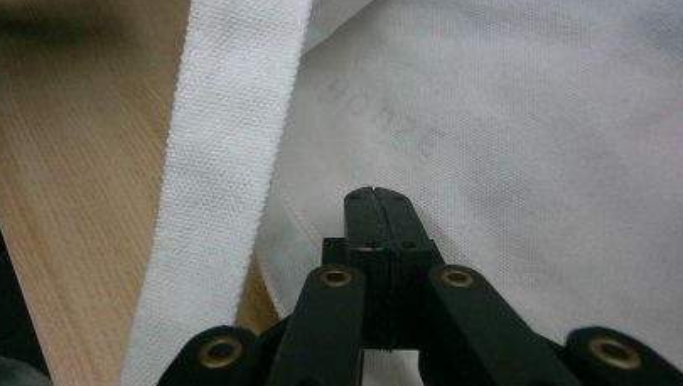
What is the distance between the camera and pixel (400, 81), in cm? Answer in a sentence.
The distance from the camera to pixel (400, 81) is 13.0 cm.
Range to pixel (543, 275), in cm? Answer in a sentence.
The camera is separated from pixel (543, 275) by 10.2 cm.
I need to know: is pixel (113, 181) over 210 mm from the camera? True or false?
false
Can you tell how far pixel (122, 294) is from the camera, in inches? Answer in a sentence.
The camera is separated from pixel (122, 294) by 4.1 in.
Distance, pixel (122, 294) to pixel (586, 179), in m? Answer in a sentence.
Pixel (586, 179) lies at a distance from pixel (122, 294) of about 0.139 m.
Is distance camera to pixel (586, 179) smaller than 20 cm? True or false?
true
